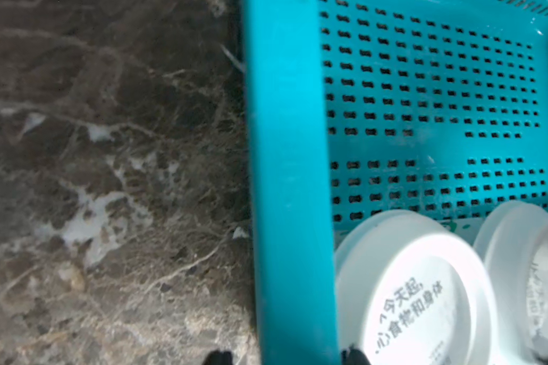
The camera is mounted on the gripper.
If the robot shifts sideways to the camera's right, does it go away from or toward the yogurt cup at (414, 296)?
toward
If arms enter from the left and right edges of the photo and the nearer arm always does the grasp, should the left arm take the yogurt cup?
no
